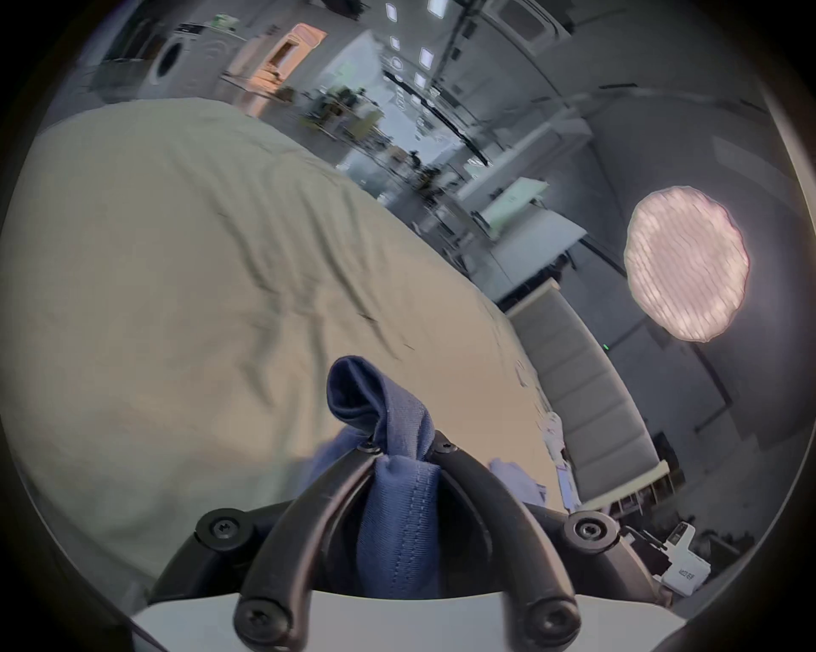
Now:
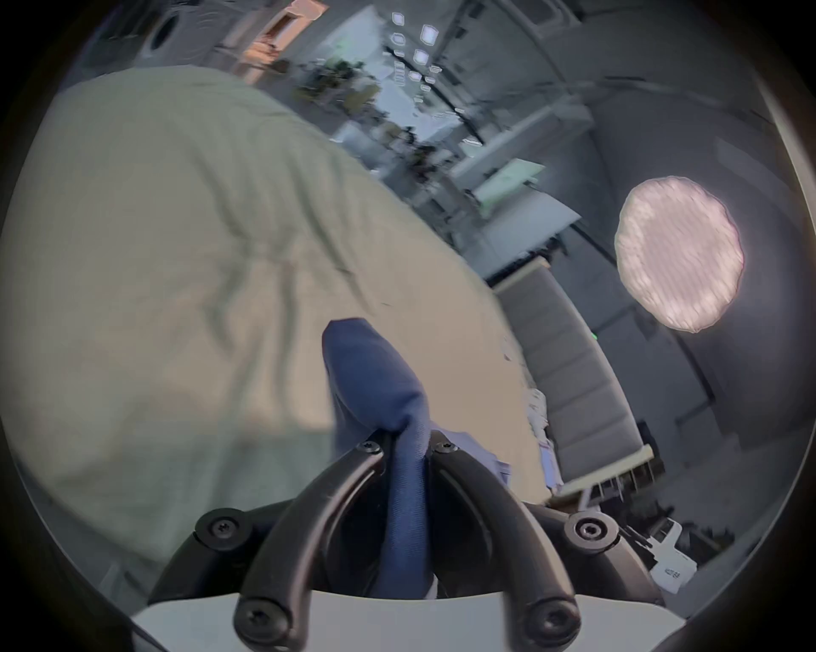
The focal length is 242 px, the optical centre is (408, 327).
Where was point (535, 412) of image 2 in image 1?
[552, 436]
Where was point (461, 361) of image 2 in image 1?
[479, 394]
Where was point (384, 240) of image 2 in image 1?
[401, 279]
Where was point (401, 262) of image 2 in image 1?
[418, 300]
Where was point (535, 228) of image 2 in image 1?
[544, 246]
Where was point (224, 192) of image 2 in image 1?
[246, 242]
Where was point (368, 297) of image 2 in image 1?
[392, 341]
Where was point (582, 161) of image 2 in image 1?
[584, 174]
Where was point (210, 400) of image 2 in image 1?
[257, 456]
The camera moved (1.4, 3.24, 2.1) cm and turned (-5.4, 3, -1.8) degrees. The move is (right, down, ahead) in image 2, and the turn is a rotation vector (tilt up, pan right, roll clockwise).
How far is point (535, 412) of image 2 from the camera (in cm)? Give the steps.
Same point in image 1: (552, 436)
Lens distortion: too large to triangulate
Depth by eye ≈ 71.8 cm
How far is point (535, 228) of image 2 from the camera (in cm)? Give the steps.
Same point in image 1: (544, 246)
Lens distortion: too large to triangulate
Depth by eye ≈ 276.6 cm
